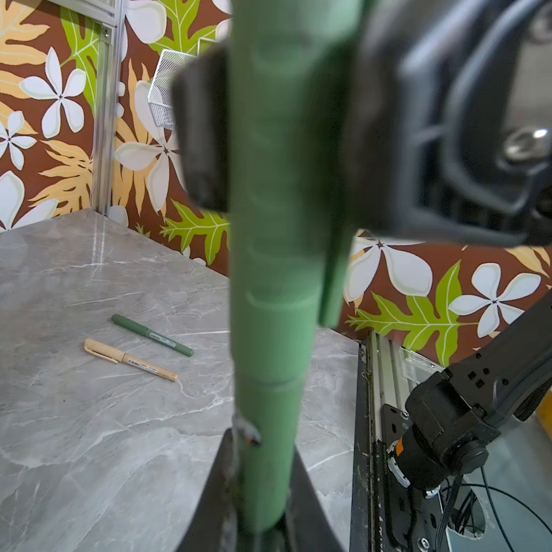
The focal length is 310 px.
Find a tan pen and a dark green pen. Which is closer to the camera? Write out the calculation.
Tan pen: pixel (95, 347), depth ~ 42.8 cm
Dark green pen: pixel (126, 323), depth ~ 48.5 cm
Comparison: 42.8 < 48.5
Answer: tan pen
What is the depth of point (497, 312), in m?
0.596
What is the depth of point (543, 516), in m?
0.443
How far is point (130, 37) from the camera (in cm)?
63.7
